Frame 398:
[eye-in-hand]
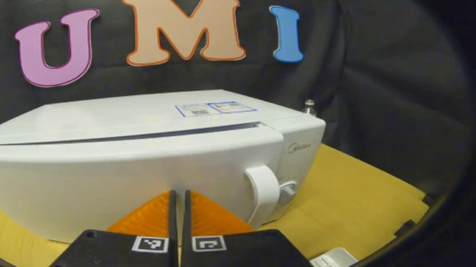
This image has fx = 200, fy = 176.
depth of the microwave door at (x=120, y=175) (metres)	0.108
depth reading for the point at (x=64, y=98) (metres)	0.383
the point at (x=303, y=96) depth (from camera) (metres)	0.711
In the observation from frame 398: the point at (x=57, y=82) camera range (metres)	0.353
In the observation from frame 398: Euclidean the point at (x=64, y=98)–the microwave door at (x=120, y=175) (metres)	0.517
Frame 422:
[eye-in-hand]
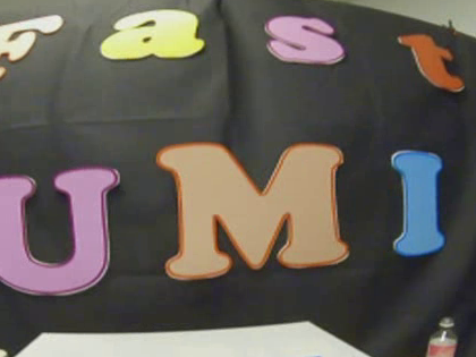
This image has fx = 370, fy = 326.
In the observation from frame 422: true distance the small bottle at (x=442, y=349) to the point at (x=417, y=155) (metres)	0.432
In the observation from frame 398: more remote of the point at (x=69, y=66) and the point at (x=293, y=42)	point at (x=293, y=42)
